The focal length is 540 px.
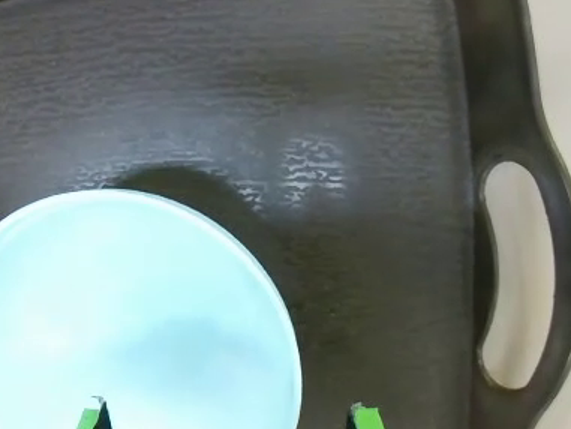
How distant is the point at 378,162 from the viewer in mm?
195

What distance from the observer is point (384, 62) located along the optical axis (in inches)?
7.48

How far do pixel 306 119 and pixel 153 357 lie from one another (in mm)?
98

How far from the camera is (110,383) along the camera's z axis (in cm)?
15.2

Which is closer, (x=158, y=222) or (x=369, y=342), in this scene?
(x=158, y=222)

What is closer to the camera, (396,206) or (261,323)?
(261,323)

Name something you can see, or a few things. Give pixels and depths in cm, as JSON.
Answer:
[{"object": "light blue bowl", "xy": [123, 359], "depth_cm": 15.0}]

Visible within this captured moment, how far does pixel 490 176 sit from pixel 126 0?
0.147 meters

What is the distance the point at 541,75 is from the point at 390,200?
8.0 cm

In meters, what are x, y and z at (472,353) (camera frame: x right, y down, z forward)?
(0.076, 0.053, 0.206)

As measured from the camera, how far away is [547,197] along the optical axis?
6.78 inches

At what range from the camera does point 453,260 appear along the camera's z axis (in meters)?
0.201

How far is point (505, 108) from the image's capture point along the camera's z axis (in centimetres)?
18.0

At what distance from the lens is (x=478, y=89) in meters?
0.188

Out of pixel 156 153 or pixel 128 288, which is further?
pixel 156 153

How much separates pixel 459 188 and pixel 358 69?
5.7cm

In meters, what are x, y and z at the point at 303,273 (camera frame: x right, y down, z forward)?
(0.007, 0.022, 0.201)

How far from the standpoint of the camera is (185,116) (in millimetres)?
192
